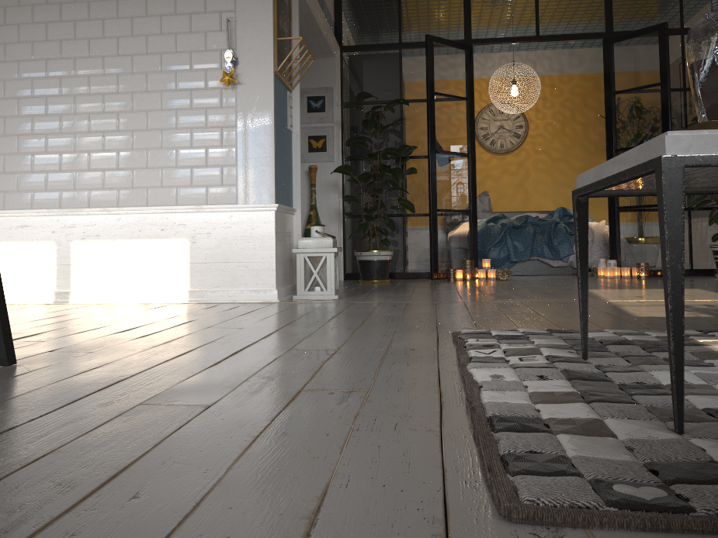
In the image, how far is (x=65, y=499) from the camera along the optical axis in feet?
3.02

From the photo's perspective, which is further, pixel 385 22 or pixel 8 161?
pixel 385 22

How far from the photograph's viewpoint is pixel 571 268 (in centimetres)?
718

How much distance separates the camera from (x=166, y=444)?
46.0 inches

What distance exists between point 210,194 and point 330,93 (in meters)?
2.93

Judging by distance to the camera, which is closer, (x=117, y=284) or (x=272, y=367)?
(x=272, y=367)

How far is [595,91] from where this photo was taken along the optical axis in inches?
361

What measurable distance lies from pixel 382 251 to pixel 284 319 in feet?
9.82

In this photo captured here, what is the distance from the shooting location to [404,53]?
6.79 meters

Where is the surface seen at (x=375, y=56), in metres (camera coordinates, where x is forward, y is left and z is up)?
(6.83, -0.17, 2.16)

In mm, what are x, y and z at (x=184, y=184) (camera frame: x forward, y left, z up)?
(4184, 1076, 523)

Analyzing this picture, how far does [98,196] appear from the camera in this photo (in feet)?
13.9

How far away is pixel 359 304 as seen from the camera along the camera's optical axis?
12.9 feet

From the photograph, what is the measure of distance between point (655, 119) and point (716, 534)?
6147 mm

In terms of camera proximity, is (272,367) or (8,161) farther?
(8,161)

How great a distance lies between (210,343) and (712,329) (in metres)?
1.72

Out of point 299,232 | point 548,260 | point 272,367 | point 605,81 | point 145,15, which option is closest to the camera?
point 272,367

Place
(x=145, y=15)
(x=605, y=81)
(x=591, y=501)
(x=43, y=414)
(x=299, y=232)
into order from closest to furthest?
(x=591, y=501) → (x=43, y=414) → (x=145, y=15) → (x=299, y=232) → (x=605, y=81)

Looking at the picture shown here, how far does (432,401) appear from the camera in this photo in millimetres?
1446

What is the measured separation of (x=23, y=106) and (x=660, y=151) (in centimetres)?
418

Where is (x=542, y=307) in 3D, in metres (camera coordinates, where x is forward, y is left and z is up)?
(3.57, -0.94, -0.19)

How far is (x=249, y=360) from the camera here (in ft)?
6.72

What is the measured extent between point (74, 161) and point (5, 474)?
3.60 m
